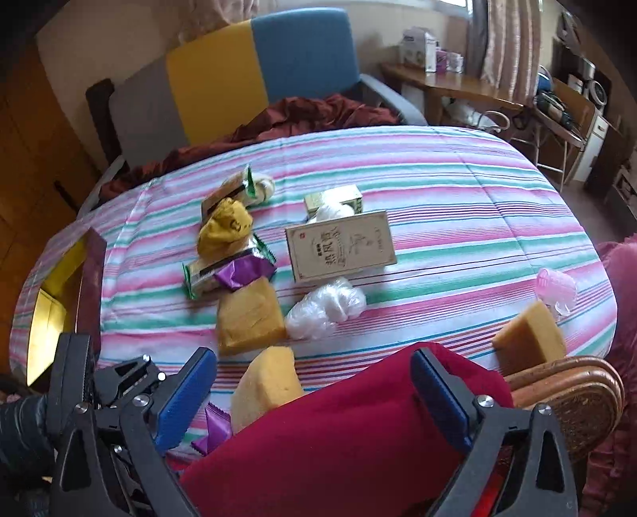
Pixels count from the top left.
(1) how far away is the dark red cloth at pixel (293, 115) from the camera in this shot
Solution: 22in
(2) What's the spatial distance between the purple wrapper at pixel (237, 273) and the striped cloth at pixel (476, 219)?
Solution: 12in
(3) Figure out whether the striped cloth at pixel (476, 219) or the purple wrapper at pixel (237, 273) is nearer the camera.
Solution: the purple wrapper
